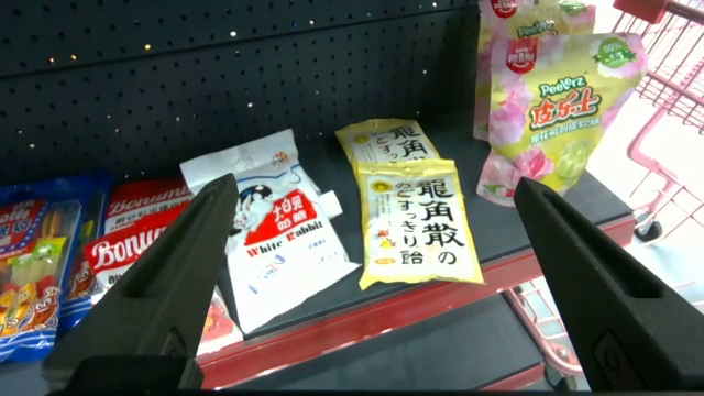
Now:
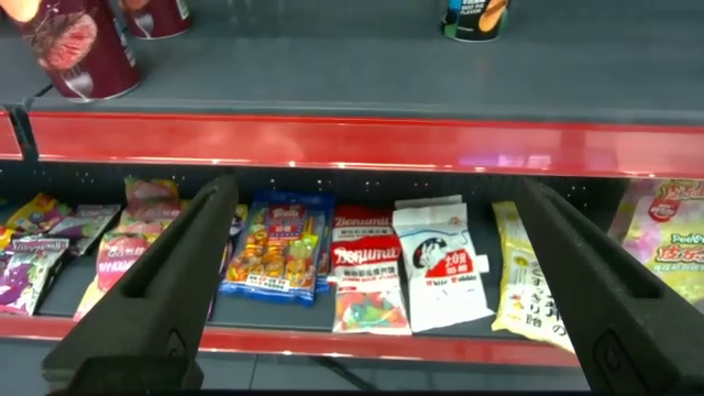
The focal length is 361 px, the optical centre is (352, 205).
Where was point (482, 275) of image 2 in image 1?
[333, 220]
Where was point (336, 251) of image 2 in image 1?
[95, 250]
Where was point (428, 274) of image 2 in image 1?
[249, 240]
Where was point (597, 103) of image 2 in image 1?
out of view
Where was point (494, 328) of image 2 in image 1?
[363, 286]
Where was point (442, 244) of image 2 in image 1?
[266, 192]
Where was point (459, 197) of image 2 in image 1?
[287, 131]
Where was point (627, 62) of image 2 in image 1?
out of view
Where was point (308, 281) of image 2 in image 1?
[42, 315]
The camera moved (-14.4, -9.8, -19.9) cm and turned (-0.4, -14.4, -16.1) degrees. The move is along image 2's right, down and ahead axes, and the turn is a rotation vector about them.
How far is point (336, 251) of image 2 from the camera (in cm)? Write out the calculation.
In image 1: (95, 250)
Lens distortion: small
Corrected for the turn = (95, 250) rotated by (0.4, 14.4, 16.1) degrees = (211, 190)
Shift in x = 211 - 336 = -125 px
Pixels from centre = 211 - 352 = -141 px
Depth = (focal length * move right - pixels from centre * move ahead) / shift = (361 * (-14.4) - (-141) * (-19.9)) / (-125) = (-5198.4 - 2805.9) / (-125) = -8004.3 / (-125) = 64.0 cm
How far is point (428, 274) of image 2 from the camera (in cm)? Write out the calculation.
In image 1: (249, 240)
Lens distortion: small
Corrected for the turn = (249, 240) rotated by (0.4, 14.4, 16.1) degrees = (336, 220)
Shift in x = 336 - 428 = -92 px
Pixels from centre = 336 - 352 = -16 px
Depth = (focal length * move right - pixels from centre * move ahead) / shift = (361 * (-14.4) - (-16) * (-19.9)) / (-92) = (-5198.4 - 318.4) / (-92) = -5516.8 / (-92) = 60.0 cm
